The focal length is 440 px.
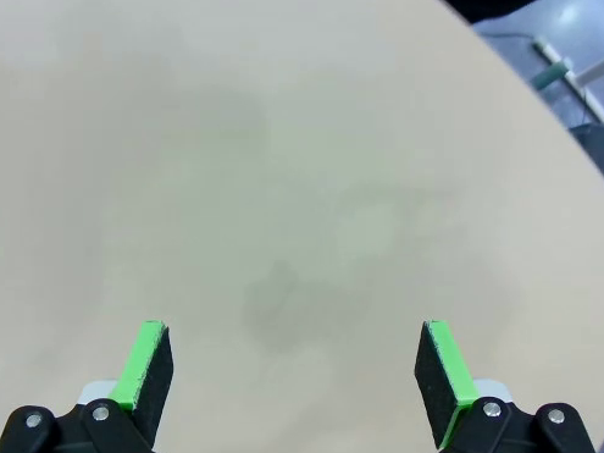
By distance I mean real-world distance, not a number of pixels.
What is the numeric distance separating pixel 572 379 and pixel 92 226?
0.437 m

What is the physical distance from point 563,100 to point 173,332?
6.090 feet

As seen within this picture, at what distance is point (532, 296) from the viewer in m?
0.352

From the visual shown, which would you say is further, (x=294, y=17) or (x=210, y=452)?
(x=294, y=17)

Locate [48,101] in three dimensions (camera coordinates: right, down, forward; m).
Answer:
(-0.186, -0.091, 0.280)

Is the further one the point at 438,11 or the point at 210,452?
the point at 438,11

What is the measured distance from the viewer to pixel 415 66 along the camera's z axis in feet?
1.157

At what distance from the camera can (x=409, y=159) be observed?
13.33 inches

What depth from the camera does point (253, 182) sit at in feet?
1.010

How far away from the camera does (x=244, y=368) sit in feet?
0.953

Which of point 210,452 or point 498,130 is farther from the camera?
point 498,130

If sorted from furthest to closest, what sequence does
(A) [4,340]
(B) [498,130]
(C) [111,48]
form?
(B) [498,130]
(C) [111,48]
(A) [4,340]

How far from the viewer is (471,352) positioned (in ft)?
1.086

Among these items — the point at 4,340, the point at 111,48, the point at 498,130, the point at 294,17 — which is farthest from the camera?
the point at 498,130

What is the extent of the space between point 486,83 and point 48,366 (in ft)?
1.400

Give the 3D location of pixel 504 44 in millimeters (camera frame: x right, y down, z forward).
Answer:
(817, -717, 1540)

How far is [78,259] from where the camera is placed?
274 millimetres

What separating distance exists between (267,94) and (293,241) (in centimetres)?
11.0

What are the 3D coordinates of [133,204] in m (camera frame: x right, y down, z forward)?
(-0.115, -0.015, 0.287)

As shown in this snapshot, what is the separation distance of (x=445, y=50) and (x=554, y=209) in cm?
17.8

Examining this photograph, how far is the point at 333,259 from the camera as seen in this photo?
0.314 meters

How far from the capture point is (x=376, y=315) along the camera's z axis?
0.317 m

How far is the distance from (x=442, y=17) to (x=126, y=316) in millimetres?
369
